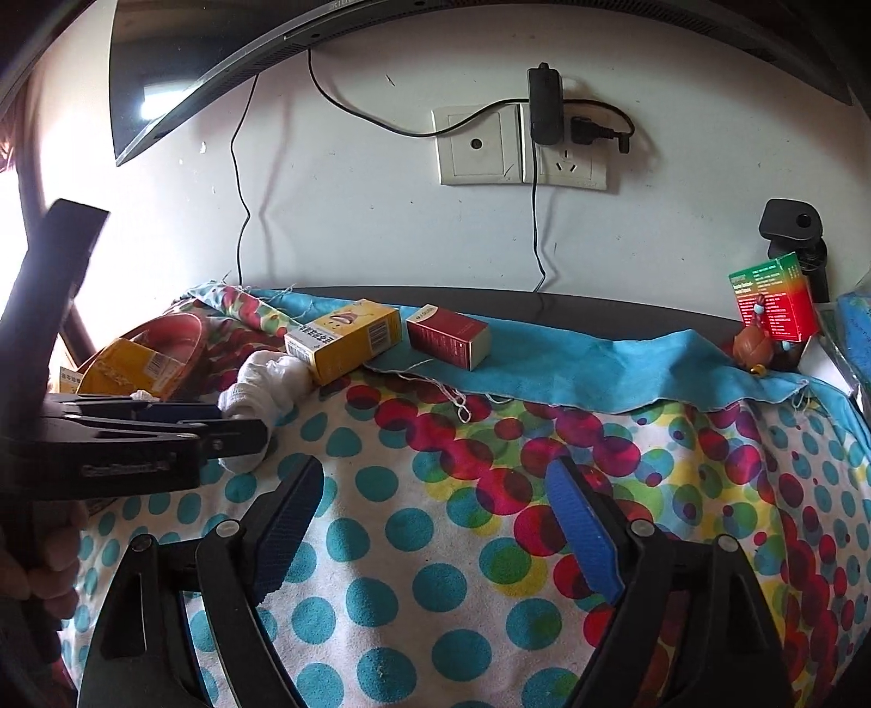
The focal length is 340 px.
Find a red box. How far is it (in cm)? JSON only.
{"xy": [440, 333], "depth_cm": 24.5}
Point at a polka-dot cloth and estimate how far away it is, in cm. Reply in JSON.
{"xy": [434, 584], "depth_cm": 12.9}
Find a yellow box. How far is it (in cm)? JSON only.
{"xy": [346, 337], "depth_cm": 24.2}
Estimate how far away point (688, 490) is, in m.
0.132
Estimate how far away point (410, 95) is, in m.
0.255
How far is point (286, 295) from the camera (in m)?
0.360
